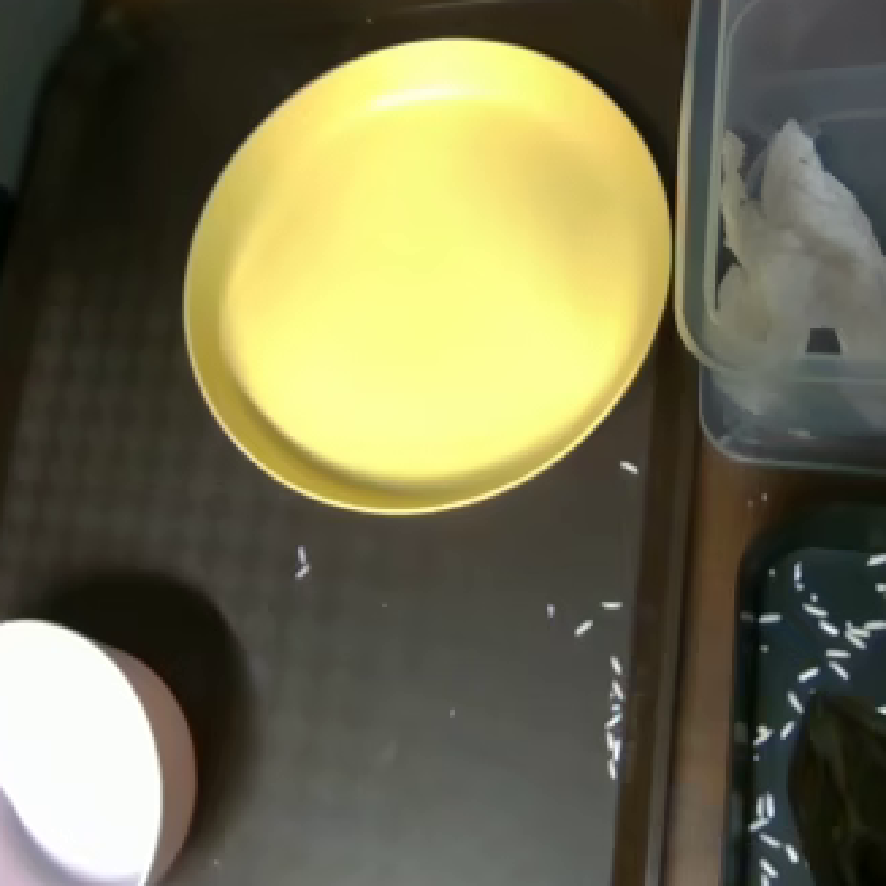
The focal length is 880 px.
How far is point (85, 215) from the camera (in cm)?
40.6
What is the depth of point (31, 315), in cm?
40.3
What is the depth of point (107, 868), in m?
0.34
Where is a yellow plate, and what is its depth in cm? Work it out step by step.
Pixel: (429, 261)
Opposite edges: (249, 455), (605, 98)
Size in pixels = √((605 − 249)² + (455 − 98)²) = 504 px
Physical size ≈ 18.8 cm
Depth = focal length × physical size ÷ size in pixels = 880 × 18.8 ÷ 504 = 32.8 cm
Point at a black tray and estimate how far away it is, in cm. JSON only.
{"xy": [827, 543], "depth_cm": 27.6}
